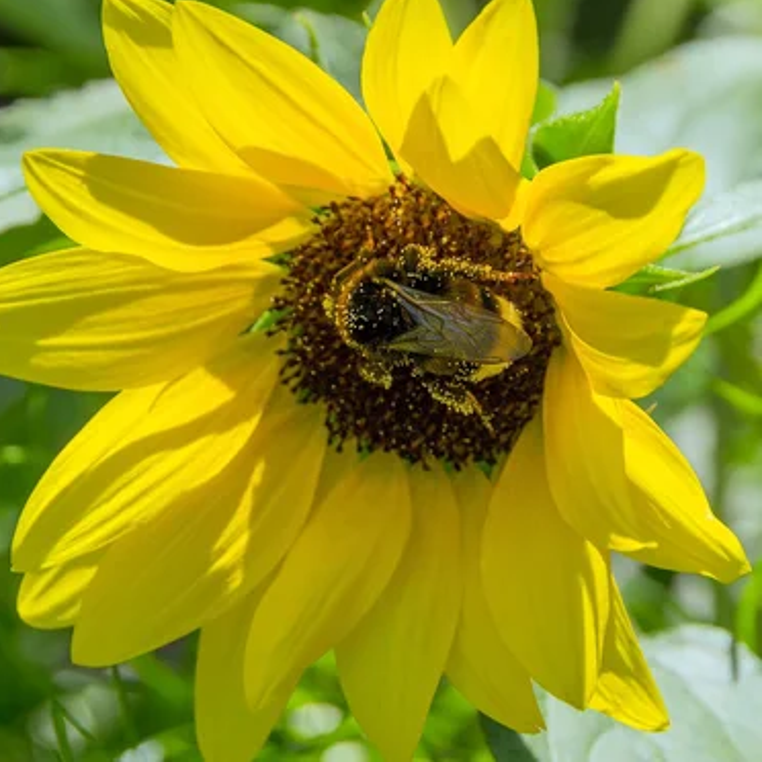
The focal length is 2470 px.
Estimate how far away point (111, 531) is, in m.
0.23
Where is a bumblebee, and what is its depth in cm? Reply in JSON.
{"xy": [427, 324], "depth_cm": 22.7}
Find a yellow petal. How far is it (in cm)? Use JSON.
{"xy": [95, 318], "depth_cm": 23.1}
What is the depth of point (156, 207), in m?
0.23
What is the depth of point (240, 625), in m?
0.23
